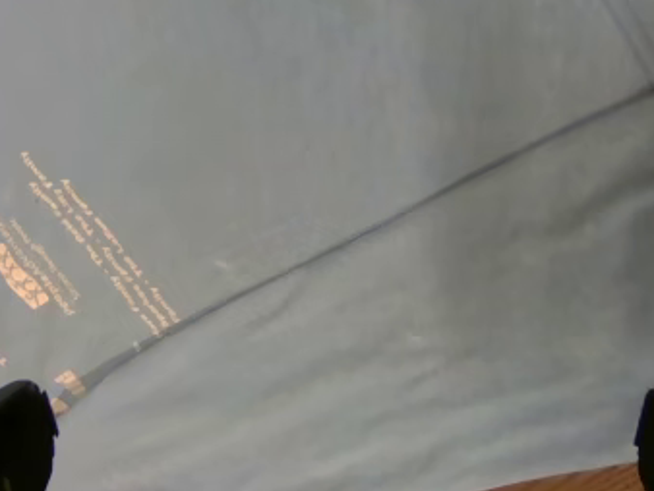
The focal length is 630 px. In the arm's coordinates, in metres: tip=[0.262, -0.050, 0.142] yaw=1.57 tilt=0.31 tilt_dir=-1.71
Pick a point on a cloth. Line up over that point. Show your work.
Cloth: pixel (248, 144)
Going straight down, the gripper lands at: (472, 134)
Error right in the image ≈ -0.092 m
Error up in the image ≈ -0.014 m
Image right, in the arm's axes = (cos(yaw), sin(yaw)) = (cos(1.57), sin(1.57)) = (0.001, 1.000)
Image up, in the arm's axes = (-sin(yaw), cos(yaw)) = (-1.000, 0.001)
Move = error right × image right + error up × image up = -0.092 × (0.001, 1.000) + (-0.014) × (-1.000, 0.001) = (0.014, -0.092) m
Target = tip + move = (0.262, -0.050) + (0.014, -0.092) = (0.276, -0.142) m
Length of the move = √(0.014² + (-0.092)²) = 0.093 m
Lined up before the move (within 0.02 m)? 0.093 ≥ 0.02, so no
